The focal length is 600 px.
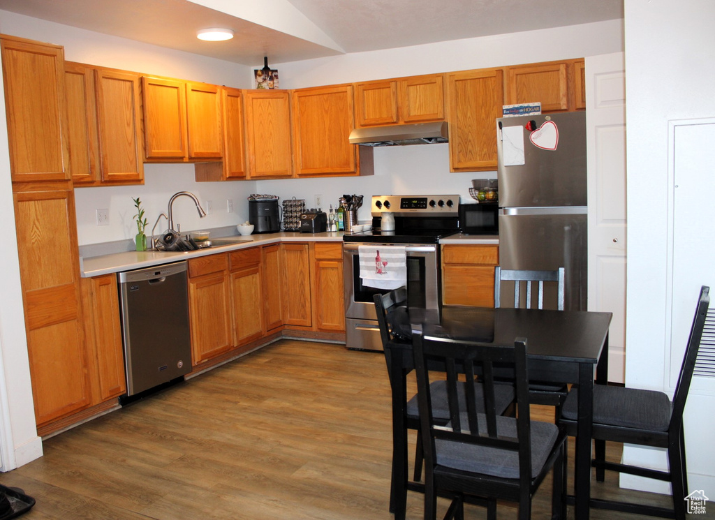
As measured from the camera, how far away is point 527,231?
391cm

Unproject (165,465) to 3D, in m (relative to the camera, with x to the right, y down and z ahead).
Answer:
(-0.93, 1.00, 2.91)

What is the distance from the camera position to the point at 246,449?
3041mm

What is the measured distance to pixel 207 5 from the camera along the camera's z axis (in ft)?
11.8

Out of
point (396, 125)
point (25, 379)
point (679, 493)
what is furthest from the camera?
point (396, 125)

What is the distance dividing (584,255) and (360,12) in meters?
2.30

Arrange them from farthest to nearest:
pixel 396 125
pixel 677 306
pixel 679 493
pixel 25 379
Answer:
1. pixel 396 125
2. pixel 25 379
3. pixel 677 306
4. pixel 679 493

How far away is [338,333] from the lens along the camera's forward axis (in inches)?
193

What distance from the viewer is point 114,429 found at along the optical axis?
335cm

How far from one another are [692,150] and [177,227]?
3673mm

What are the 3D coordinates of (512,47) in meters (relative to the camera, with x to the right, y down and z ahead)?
(1.20, -1.65, 4.63)

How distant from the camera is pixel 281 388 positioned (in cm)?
393

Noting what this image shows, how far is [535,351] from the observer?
6.41 feet

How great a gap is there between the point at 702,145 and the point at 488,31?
2610 millimetres

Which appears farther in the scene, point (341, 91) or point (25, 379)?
point (341, 91)

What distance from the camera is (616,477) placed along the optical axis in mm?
2631

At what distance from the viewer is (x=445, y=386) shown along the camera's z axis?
249cm

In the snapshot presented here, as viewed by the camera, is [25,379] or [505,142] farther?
[505,142]

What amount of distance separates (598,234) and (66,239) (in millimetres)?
3053

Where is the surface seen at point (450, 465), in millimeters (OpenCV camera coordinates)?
(291, 640, 1862)

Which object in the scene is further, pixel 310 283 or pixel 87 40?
pixel 310 283

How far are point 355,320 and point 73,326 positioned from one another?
6.86ft

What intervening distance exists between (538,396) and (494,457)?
1.91ft
